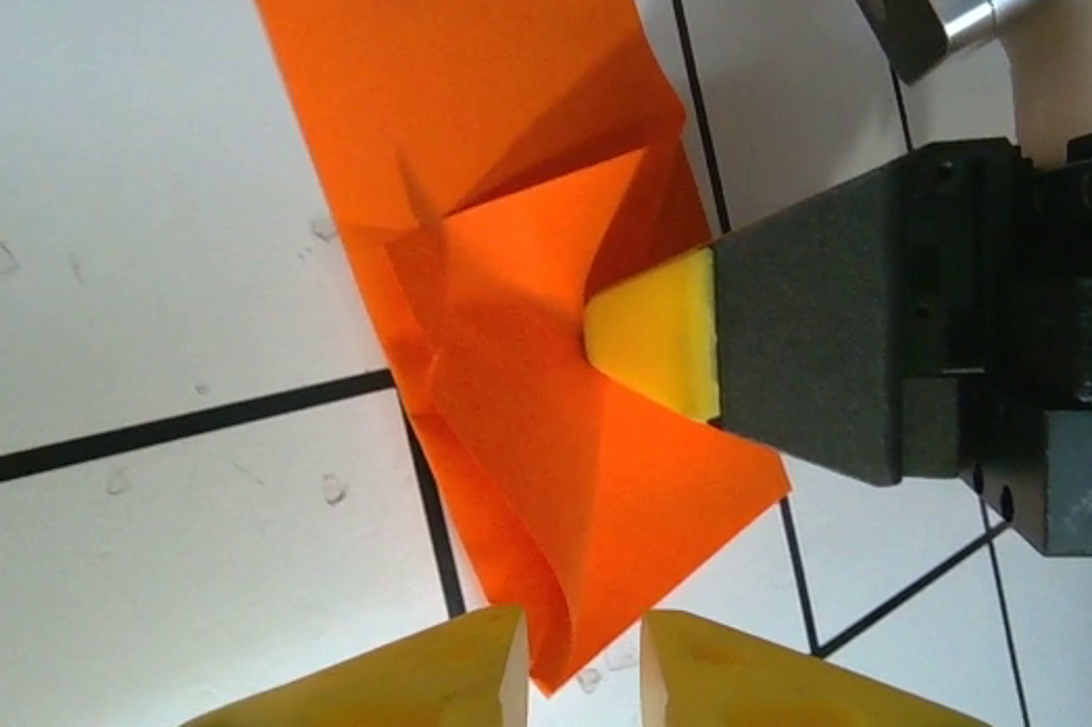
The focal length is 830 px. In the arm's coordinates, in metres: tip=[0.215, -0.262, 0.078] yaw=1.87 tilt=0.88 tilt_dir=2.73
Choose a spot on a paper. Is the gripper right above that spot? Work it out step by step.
Paper: at (511, 157)
Where the gripper would land: (340, 586)
Error right in the picture ≈ 0.033 m
Error up in the picture ≈ 0.088 m
Picture right, in the arm's axes = (cos(yaw), sin(yaw)) = (cos(1.87), sin(1.87)) = (-0.295, 0.956)
Picture up, in the arm's axes = (-sin(yaw), cos(yaw)) = (-0.956, -0.295)
Move = error right × picture right + error up × picture up = 0.033 × (-0.295, 0.956) + 0.088 × (-0.956, -0.295) = (-0.094, 0.006) m
New position = tip + move = (0.215, -0.262) + (-0.094, 0.006) = (0.121, -0.256) m
Distance to move = √((-0.094)² + 0.006²) = 0.094 m
Lined up (within 0.02 m)? 0.094 ≥ 0.02, so no
